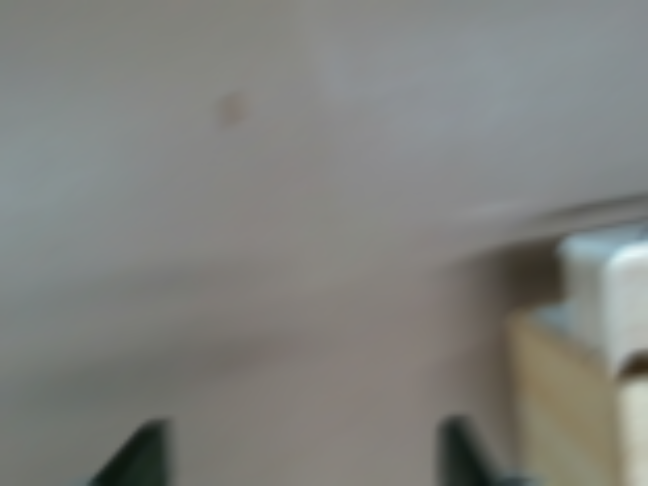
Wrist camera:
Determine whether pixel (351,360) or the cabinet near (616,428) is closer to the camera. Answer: The cabinet near (616,428) sits closer.
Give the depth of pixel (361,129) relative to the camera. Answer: Estimated at 49.3 cm.
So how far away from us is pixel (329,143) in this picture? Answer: 49.5 cm.
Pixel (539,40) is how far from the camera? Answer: It's about 48.4 cm away.
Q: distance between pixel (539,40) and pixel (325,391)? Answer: Close to 45.7 cm.
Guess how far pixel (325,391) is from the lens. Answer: Estimated at 54.0 cm.
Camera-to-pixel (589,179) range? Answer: Looks like 51.1 cm.
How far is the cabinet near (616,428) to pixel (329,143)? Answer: 36.8 cm
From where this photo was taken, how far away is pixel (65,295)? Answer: About 51.1 cm.
